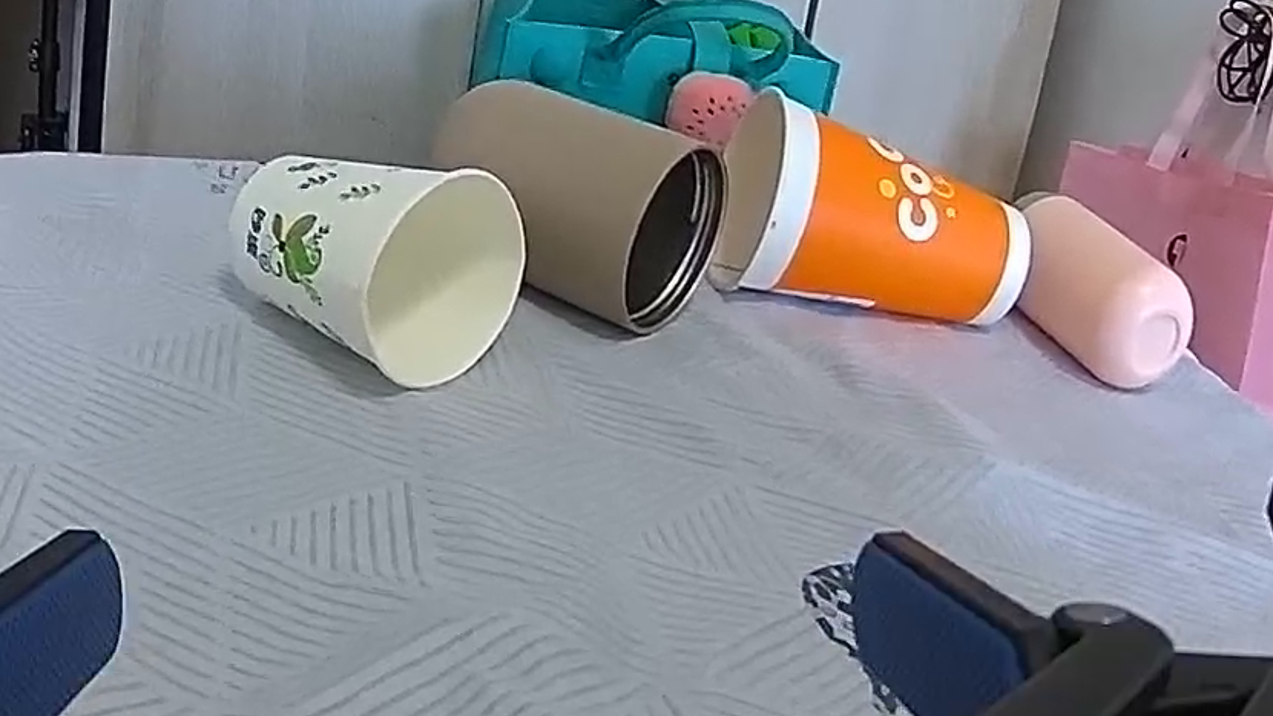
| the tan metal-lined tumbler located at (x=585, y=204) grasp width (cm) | 7.2 |
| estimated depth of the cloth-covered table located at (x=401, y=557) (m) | 0.275 |
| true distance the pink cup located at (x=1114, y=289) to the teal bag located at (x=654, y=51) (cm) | 49.9 |
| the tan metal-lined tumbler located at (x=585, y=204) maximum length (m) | 0.118 |
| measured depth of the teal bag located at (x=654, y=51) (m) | 0.888 |
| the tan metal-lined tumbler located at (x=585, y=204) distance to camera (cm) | 40.4 |
